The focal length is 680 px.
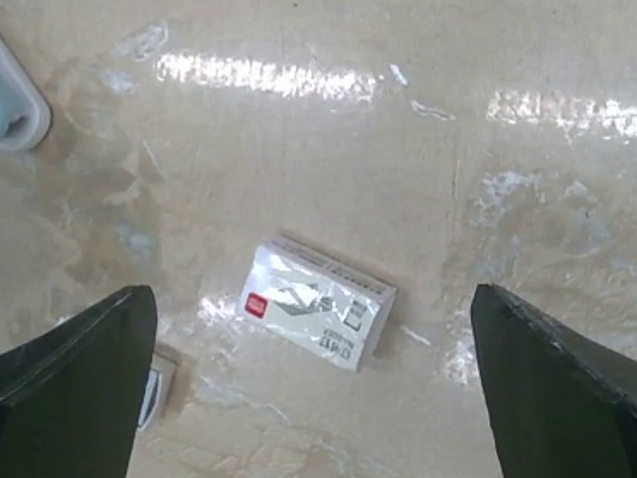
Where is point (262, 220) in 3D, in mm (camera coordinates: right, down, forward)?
(-23, -8, 278)

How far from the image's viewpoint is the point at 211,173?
0.936 ft

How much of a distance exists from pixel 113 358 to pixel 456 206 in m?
0.16

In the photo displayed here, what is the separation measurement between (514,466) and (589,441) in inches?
1.43

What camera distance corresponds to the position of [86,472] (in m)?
0.11

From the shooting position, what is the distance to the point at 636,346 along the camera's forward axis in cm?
23.1

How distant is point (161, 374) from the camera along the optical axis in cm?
28.9

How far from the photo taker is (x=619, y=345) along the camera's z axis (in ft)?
0.77

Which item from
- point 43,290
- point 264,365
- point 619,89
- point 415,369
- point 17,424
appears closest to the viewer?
point 17,424

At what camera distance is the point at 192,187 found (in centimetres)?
28.9

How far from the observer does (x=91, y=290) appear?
312 mm

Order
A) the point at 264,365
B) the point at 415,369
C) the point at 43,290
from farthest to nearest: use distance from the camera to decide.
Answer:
the point at 43,290, the point at 264,365, the point at 415,369

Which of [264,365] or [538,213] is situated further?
[264,365]

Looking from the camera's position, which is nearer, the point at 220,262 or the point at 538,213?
the point at 538,213

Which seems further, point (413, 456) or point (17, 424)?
point (413, 456)

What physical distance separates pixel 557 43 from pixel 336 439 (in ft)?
0.56

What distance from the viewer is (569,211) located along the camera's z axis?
9.28 inches

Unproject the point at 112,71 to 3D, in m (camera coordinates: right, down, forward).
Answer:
(-0.093, -0.075, 0.299)

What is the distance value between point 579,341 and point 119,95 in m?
0.25

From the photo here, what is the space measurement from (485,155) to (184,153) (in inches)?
5.00

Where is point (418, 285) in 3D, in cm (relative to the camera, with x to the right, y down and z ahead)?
(3.8, 1.7, 25.7)

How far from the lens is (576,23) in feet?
0.76

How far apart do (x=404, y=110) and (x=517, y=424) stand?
0.16 metres
